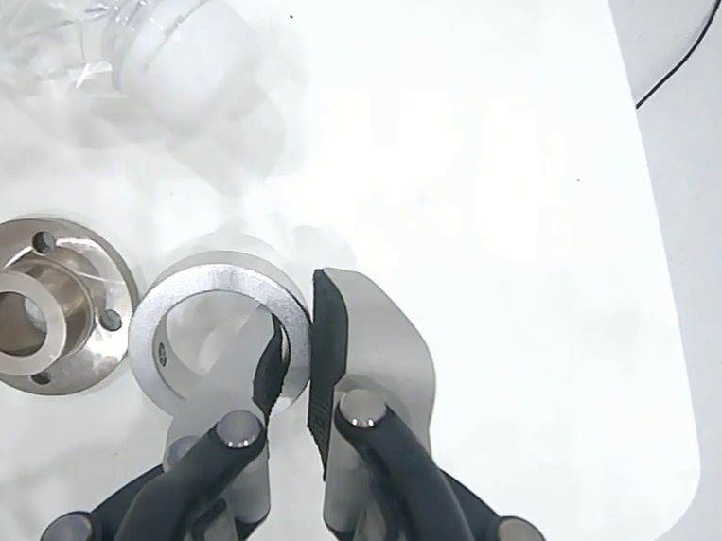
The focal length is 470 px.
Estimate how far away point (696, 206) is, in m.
0.786
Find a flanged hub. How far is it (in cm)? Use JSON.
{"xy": [95, 292], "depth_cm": 14.6}
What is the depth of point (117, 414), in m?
0.162
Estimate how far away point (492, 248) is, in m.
0.157
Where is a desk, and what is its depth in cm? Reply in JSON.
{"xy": [477, 114], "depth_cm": 14.6}
